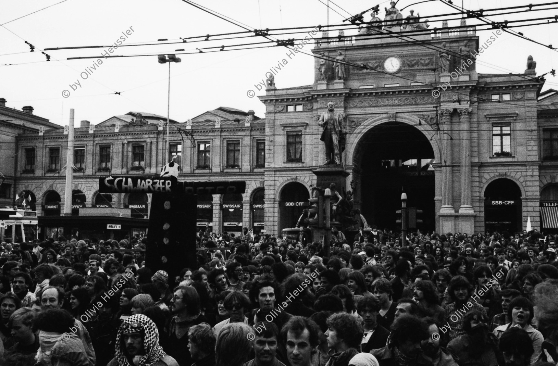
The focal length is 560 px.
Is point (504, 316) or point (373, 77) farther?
point (373, 77)

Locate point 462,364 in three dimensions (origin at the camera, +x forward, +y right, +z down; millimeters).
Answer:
(5404, 1773, 1753)

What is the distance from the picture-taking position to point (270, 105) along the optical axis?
4896cm

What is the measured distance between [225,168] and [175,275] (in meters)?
44.6

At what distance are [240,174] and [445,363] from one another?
48442 mm

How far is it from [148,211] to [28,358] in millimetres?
52604

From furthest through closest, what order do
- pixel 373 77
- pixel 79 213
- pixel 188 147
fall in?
1. pixel 188 147
2. pixel 373 77
3. pixel 79 213

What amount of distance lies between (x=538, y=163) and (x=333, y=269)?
127 ft

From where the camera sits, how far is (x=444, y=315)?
700 centimetres

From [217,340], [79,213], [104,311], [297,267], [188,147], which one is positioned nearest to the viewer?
[217,340]

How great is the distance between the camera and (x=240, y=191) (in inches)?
365

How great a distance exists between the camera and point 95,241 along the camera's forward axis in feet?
85.2

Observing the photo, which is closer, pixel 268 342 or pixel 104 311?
pixel 268 342

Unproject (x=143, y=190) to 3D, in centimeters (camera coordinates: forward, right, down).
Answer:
(892, -215, 12)

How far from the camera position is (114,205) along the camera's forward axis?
2137 inches

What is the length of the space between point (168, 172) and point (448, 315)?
16.0 feet

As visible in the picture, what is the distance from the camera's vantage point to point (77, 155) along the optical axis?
193ft

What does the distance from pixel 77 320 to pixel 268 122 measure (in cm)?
4367

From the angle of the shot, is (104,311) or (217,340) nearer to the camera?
(217,340)

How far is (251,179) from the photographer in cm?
5249

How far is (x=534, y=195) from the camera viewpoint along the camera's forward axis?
42.2 meters

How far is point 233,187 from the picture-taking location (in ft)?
29.9

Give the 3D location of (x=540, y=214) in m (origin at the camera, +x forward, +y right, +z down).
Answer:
(42.99, 20.06, 2.42)
